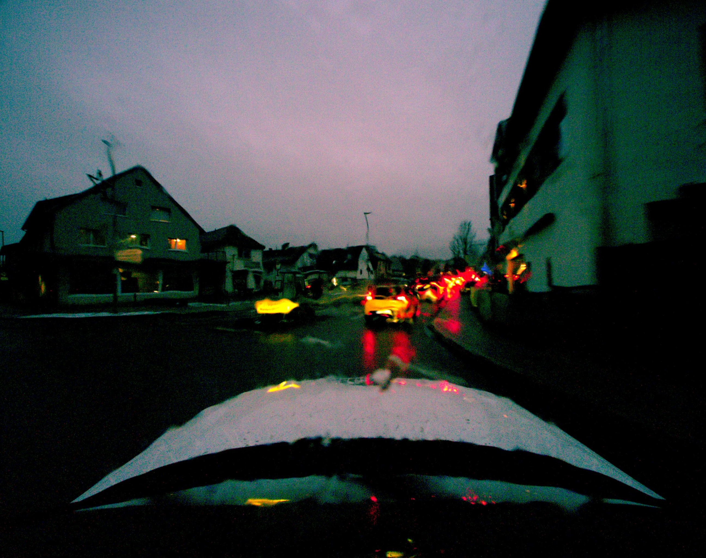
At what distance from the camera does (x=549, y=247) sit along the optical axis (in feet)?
28.5

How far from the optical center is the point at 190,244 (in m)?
27.6

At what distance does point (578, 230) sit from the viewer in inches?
252

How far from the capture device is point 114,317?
12.1m

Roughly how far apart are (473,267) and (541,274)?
51.4ft

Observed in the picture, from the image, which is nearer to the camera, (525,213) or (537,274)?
(537,274)

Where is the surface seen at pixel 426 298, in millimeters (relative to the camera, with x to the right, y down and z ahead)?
(5448, 1627, 20976)

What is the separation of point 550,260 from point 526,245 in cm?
366

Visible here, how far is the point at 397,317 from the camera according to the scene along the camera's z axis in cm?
952

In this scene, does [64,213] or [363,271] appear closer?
[64,213]

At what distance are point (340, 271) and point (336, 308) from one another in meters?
45.3

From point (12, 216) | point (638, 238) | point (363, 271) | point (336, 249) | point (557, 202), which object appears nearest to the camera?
point (638, 238)

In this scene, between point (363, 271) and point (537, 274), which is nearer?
point (537, 274)

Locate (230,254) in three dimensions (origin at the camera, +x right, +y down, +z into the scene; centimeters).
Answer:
(-1548, -277, 3200)

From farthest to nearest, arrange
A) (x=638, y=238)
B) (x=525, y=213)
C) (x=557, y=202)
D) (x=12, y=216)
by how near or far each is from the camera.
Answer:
(x=12, y=216), (x=525, y=213), (x=557, y=202), (x=638, y=238)

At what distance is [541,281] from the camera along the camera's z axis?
9.72 metres

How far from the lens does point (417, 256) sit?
5030 centimetres

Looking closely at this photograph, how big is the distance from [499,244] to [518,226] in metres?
6.58

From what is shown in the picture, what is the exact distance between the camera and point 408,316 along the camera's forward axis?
975 cm

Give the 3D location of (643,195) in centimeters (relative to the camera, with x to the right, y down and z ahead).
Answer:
(595, -169, 550)

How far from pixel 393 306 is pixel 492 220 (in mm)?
18966

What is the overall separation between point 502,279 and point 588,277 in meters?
14.4

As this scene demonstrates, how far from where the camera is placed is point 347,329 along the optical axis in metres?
8.52
